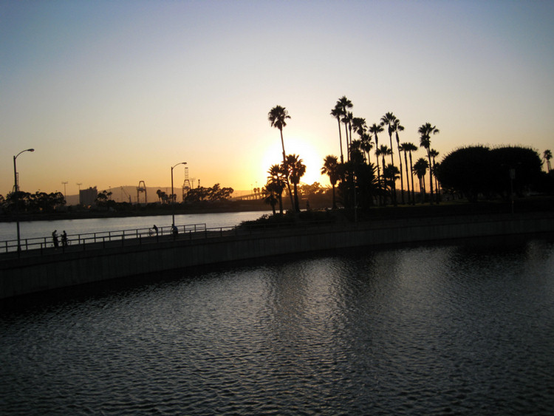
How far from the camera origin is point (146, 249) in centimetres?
4241

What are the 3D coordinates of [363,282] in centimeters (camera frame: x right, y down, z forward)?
(739, 635, 3716)

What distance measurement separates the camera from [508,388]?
15703 mm

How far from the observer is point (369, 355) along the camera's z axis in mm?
19391

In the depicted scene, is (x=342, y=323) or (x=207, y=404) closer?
(x=207, y=404)

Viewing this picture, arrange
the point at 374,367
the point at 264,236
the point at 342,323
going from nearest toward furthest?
the point at 374,367 → the point at 342,323 → the point at 264,236

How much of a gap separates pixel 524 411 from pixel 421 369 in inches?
167

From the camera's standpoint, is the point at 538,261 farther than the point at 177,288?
Yes

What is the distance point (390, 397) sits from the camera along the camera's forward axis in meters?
15.3

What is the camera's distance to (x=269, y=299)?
1251 inches

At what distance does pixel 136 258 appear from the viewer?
4147 cm

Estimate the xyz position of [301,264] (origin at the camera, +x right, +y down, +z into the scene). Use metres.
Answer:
(2.72, 6.35, 49.38)

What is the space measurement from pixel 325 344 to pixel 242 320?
21.6 feet

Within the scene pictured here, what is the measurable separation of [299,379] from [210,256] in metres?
32.6

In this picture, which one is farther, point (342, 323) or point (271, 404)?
point (342, 323)

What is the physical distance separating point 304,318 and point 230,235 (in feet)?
91.6

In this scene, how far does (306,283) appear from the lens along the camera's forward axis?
124 feet

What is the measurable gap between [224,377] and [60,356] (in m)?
8.52

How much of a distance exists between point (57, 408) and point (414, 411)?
12.1 metres

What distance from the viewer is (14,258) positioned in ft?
110

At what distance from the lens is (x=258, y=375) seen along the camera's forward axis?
17641 mm

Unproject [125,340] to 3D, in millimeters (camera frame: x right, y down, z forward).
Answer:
(-7865, 6851, 22609)

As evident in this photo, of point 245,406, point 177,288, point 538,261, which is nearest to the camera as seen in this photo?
point 245,406
